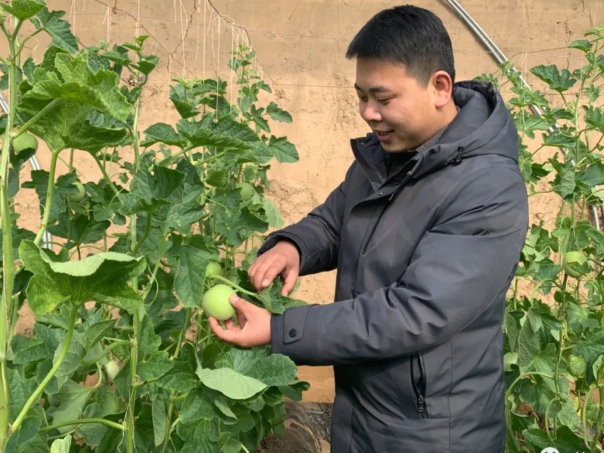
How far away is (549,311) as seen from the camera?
1838mm

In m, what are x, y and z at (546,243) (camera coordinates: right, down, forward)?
(0.83, 0.06, 2.07)

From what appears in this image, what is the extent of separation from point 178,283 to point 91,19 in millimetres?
4794

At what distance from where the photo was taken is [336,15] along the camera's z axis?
5.51m

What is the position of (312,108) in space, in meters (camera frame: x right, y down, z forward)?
(0.09, -1.00, 5.18)

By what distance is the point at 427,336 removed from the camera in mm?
1148

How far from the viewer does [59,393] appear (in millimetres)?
1276

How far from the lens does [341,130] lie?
16.8ft

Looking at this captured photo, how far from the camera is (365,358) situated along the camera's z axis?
116 cm

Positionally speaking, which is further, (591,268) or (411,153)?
(591,268)

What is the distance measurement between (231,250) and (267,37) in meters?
3.63

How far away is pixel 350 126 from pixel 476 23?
154 centimetres

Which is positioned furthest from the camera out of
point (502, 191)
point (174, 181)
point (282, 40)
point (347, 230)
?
point (282, 40)

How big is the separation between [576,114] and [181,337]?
1404 mm

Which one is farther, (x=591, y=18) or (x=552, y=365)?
(x=591, y=18)

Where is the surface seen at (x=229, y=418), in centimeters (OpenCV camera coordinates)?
(-13, 34, 109)

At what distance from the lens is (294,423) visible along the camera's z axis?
7.98 ft

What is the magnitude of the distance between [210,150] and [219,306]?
2.52 feet

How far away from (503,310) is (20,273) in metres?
1.02

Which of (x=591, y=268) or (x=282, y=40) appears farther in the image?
(x=282, y=40)

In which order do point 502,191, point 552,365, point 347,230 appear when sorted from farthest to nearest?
point 552,365 > point 347,230 > point 502,191

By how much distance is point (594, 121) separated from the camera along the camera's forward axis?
1.64 m

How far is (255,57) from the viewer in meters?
5.19
